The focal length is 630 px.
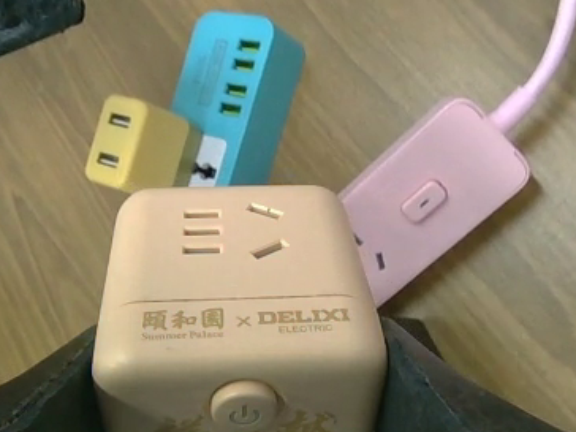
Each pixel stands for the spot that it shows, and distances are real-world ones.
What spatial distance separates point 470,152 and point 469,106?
0.056ft

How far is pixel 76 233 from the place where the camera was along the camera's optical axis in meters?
0.38

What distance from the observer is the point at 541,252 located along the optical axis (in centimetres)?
25.2

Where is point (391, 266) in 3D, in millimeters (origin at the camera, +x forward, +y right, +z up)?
(251, 41, -20)

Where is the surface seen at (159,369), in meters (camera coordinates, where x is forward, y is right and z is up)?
(0.110, -0.023, -0.027)

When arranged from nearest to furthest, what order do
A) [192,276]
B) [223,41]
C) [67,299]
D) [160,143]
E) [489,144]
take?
[192,276]
[489,144]
[160,143]
[223,41]
[67,299]

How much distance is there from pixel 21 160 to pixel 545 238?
1.079 ft

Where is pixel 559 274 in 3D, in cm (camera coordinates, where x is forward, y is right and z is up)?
(24.8, 10.7, -2.3)

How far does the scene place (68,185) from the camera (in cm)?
39.0

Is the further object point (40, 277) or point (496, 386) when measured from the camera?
point (40, 277)

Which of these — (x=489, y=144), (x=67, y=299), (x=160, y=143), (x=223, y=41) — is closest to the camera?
(x=489, y=144)

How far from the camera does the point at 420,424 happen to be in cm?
9.8

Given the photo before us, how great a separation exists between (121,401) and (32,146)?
1.117 feet

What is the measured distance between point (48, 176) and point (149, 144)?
0.517 ft

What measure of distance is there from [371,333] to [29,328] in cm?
32.8

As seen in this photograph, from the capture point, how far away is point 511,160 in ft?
0.78

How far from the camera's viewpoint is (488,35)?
0.28 m

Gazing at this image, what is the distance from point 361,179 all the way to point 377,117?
5.4 centimetres

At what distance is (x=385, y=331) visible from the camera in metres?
0.14

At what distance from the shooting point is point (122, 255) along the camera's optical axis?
13.1cm

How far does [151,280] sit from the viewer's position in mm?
124

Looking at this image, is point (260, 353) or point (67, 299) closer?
point (260, 353)

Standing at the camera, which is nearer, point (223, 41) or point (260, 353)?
point (260, 353)
